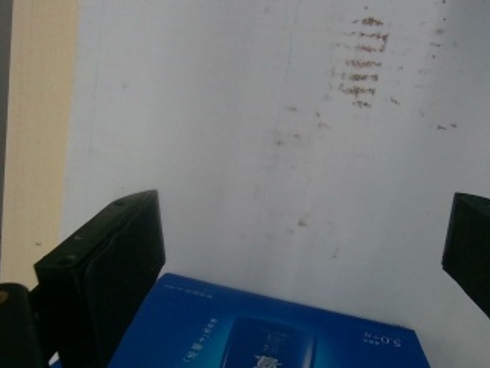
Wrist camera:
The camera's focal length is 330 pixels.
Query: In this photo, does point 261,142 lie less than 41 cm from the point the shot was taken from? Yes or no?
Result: yes
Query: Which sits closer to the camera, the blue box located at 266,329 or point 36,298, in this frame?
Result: point 36,298
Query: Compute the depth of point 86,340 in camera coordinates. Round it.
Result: 7 cm
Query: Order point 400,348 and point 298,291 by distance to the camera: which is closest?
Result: point 400,348
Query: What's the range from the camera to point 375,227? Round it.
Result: 29 cm
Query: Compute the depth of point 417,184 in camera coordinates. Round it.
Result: 28 cm
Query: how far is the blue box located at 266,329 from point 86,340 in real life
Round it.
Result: 22 cm
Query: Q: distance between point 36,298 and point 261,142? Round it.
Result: 25 cm
